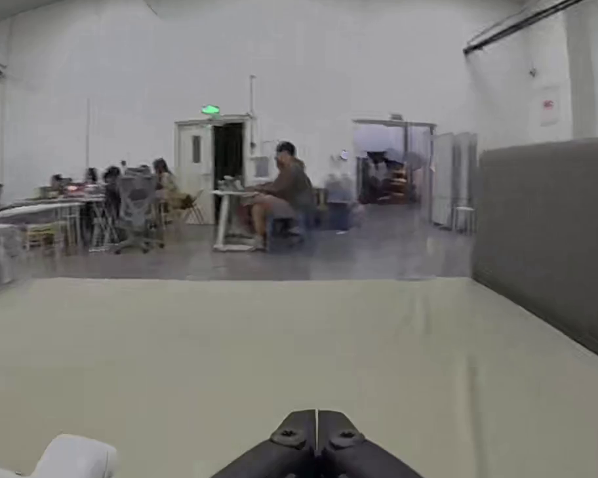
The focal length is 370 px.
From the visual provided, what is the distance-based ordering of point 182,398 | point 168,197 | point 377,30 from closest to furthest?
point 182,398 < point 168,197 < point 377,30

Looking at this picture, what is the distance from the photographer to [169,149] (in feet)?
22.638

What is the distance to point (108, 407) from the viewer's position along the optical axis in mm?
560

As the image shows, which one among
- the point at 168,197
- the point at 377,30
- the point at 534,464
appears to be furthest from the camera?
the point at 377,30

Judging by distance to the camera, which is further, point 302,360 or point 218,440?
point 302,360

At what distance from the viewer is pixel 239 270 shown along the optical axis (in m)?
3.757

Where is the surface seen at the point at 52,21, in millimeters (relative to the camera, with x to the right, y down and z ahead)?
(-5502, -4853, 6205)

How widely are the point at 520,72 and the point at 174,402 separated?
30.068ft

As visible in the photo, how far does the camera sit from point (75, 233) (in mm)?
4906

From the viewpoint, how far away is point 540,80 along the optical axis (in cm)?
664.5

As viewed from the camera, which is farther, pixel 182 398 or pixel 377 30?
pixel 377 30

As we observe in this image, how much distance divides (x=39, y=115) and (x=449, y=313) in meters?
8.701

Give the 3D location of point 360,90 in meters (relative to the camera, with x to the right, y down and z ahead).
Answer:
(1.203, -2.950, 6.930)

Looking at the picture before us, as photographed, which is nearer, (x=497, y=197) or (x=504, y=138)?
(x=497, y=197)

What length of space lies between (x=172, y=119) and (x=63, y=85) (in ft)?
8.867

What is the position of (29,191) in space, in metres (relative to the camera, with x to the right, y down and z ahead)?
(-5.919, -1.072, 6.776)

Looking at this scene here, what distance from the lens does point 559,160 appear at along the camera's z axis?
80.7 cm

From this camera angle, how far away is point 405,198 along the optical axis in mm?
7775

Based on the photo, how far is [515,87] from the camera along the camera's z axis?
22.943 ft

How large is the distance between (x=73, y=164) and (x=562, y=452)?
8.372 metres

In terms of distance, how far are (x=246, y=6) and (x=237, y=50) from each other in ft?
3.269

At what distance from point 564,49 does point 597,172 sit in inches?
309.82

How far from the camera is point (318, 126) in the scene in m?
7.006
